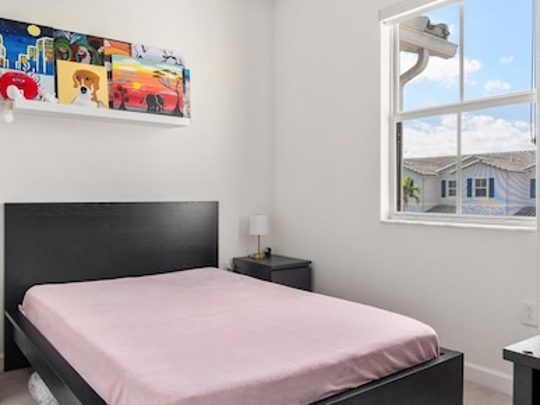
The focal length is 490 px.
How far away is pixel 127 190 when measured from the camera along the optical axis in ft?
11.6

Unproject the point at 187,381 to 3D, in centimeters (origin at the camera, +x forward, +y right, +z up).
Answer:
(154, -26, -57)

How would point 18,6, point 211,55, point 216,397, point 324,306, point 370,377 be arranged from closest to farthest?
point 216,397 → point 370,377 → point 324,306 → point 18,6 → point 211,55

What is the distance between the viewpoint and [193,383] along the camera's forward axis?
153cm

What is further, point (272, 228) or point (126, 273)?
point (272, 228)

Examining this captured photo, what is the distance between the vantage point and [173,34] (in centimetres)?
379

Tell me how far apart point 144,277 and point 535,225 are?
2.45m

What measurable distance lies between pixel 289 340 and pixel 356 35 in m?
2.50

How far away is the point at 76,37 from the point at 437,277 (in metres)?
2.84

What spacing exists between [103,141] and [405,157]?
2146 mm

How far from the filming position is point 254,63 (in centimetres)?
429

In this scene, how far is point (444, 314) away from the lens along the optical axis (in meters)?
3.12

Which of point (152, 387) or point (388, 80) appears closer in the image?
point (152, 387)

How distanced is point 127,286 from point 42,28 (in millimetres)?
1754

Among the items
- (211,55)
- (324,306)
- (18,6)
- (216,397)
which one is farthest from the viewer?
(211,55)

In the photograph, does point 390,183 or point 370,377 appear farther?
point 390,183

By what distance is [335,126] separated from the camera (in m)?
3.82

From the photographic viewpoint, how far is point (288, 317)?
2.33m

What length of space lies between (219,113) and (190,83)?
0.36m

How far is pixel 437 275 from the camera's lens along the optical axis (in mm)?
3157

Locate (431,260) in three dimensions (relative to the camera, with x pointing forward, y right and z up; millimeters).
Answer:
(3186, 1028, -370)

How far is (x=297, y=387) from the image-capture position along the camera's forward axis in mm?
1671

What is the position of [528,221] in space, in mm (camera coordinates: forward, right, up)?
(2832, 1445, -107)
